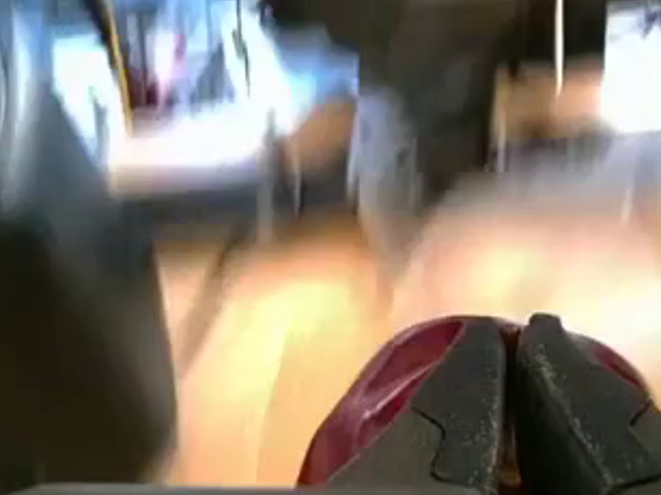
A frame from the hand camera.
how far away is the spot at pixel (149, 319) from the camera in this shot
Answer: 38.1 cm.
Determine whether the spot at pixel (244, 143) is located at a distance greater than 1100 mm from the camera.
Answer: No.
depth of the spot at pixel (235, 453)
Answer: 38.0 cm.
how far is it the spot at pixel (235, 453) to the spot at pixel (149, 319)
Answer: 8.3 cm.
